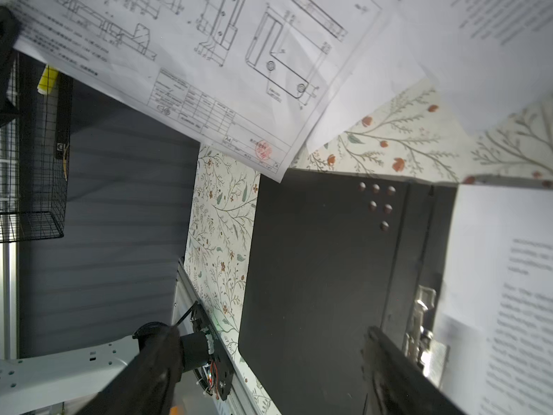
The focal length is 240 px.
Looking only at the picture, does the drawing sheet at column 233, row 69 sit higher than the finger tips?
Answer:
Yes
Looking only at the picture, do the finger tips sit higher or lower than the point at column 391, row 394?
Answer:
Higher
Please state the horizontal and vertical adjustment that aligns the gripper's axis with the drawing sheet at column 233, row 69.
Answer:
Left by 3.5 cm, then up by 9.5 cm
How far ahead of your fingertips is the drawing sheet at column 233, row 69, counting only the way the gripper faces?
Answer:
20.6 cm
